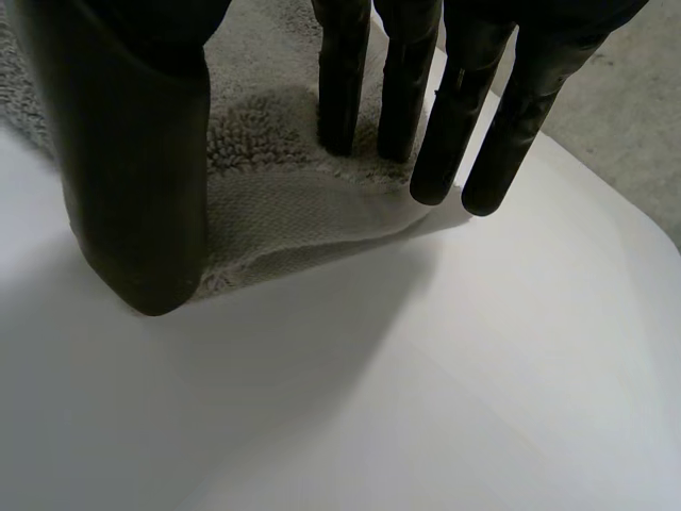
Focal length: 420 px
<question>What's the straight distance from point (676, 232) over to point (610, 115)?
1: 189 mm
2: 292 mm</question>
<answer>1</answer>
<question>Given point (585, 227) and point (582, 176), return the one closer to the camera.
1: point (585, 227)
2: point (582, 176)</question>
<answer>1</answer>
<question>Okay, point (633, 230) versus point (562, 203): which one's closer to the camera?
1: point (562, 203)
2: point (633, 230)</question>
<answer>1</answer>
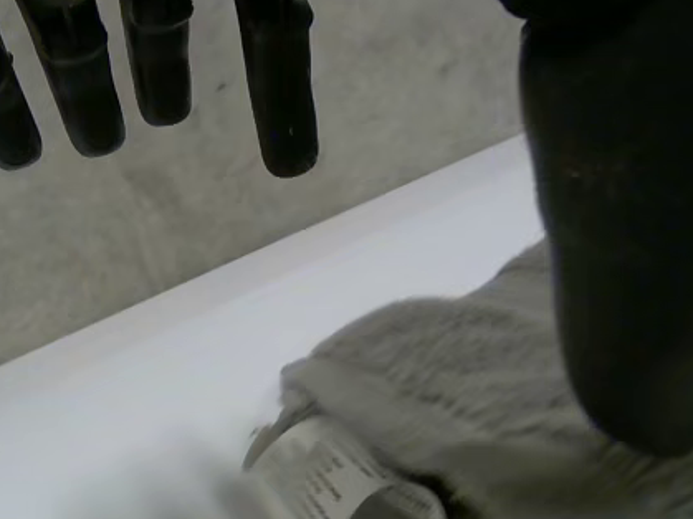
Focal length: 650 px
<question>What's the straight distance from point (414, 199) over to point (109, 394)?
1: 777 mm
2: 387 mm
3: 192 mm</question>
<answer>2</answer>
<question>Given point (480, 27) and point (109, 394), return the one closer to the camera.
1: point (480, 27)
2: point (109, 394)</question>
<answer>2</answer>
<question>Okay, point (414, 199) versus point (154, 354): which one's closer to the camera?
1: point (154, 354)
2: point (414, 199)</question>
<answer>1</answer>
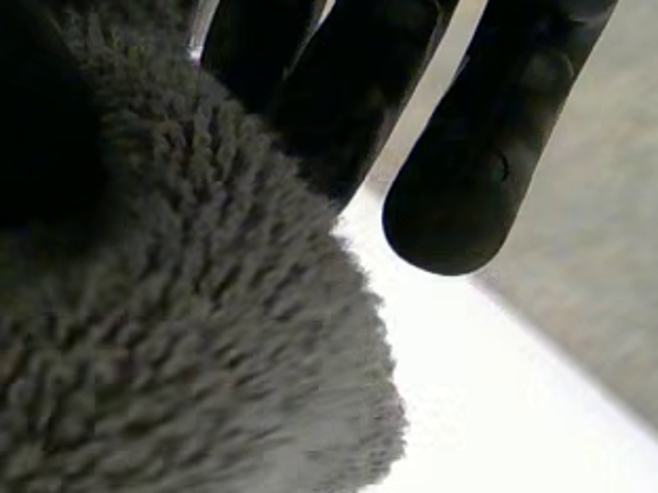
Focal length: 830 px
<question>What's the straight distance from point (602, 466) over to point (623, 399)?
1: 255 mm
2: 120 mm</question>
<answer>2</answer>
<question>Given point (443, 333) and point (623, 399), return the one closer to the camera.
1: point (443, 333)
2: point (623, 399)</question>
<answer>1</answer>
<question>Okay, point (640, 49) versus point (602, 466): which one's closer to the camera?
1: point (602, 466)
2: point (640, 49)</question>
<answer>1</answer>
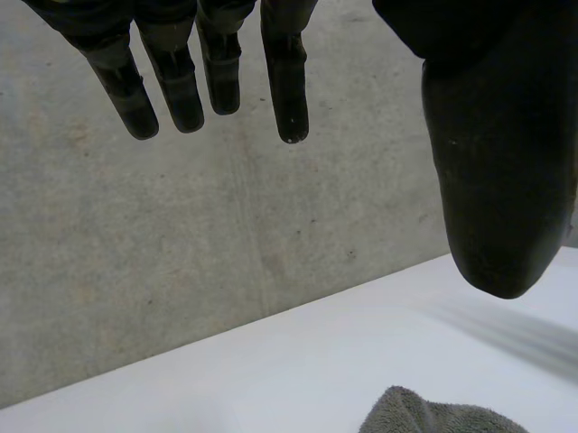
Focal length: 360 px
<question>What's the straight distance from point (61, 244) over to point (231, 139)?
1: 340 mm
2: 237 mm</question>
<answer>1</answer>
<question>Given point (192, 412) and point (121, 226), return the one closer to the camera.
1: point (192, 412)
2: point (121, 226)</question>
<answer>1</answer>
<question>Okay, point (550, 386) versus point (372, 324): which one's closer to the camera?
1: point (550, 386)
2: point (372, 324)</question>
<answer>1</answer>
